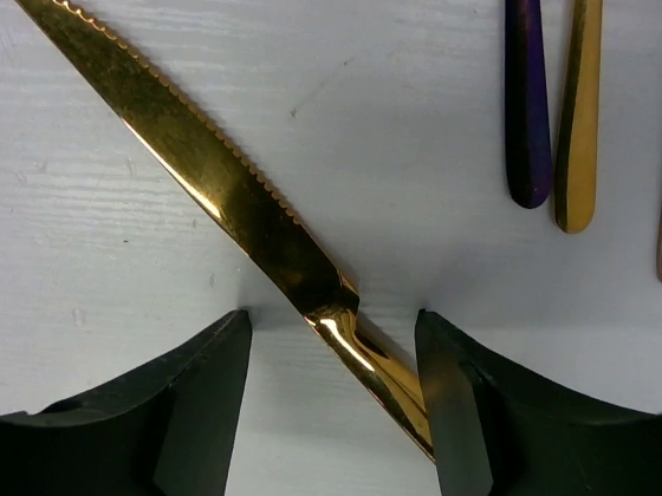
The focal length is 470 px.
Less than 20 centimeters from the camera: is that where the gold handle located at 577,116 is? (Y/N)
Y
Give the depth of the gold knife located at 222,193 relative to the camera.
about 12.7 centimeters
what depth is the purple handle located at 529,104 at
about 11.3 centimeters
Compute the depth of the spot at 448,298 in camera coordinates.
about 14.5 centimeters
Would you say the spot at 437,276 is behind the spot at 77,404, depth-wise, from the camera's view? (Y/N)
Y
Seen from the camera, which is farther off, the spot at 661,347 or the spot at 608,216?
the spot at 661,347
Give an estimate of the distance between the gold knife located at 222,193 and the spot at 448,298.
about 7.5 centimeters
